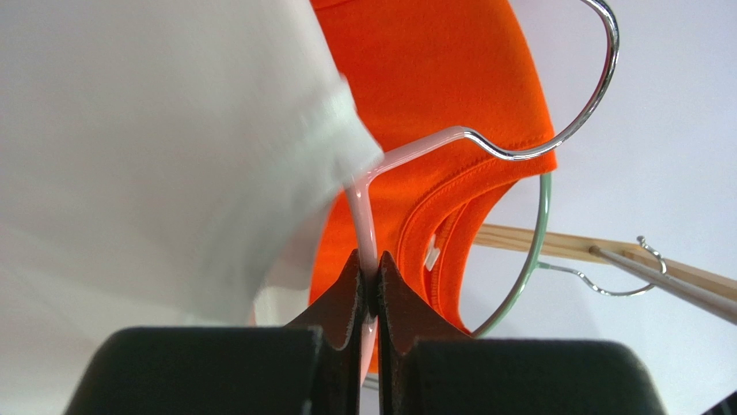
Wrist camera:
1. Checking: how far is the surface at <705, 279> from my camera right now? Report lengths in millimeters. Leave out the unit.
226
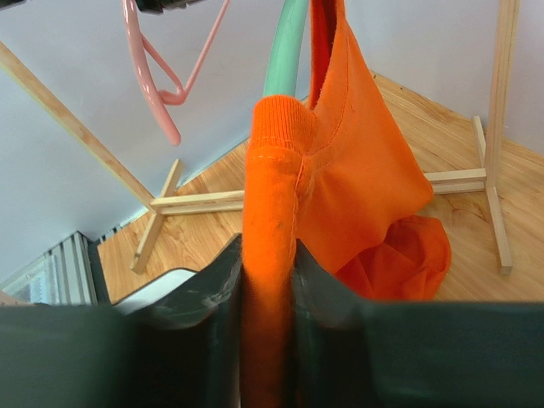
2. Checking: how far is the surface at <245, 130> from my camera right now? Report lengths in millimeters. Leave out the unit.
880
